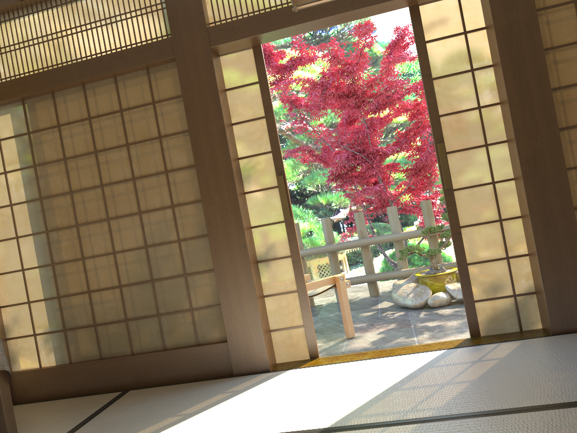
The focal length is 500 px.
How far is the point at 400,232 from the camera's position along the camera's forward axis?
19.5 ft

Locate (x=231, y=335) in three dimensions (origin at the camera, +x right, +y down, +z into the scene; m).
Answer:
(-0.39, 0.81, 3.41)

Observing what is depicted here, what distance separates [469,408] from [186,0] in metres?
3.00

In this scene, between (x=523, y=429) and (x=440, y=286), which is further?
(x=440, y=286)

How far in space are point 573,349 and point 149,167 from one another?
2.90 m

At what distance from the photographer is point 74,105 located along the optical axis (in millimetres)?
3676

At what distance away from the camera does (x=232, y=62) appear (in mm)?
3565

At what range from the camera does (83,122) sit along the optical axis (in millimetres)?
3665

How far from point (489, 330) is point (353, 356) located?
911 millimetres

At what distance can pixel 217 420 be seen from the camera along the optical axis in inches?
104

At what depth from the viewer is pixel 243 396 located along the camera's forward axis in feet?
9.70

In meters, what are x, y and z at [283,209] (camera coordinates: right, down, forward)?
(-0.03, -0.05, 3.47)

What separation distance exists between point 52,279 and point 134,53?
69.8 inches

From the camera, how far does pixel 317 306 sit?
5.97 meters

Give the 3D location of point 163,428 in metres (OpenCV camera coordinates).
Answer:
(-0.67, 1.14, 2.68)

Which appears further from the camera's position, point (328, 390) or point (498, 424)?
point (328, 390)

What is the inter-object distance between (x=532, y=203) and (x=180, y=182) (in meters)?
2.31

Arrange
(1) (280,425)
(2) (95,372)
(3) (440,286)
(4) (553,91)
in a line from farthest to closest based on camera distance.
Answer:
(3) (440,286) > (2) (95,372) > (4) (553,91) > (1) (280,425)

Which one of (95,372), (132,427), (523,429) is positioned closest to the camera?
(523,429)

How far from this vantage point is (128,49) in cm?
349

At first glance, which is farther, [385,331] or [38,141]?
[385,331]

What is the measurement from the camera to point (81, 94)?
3662mm

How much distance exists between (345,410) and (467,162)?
5.88 feet
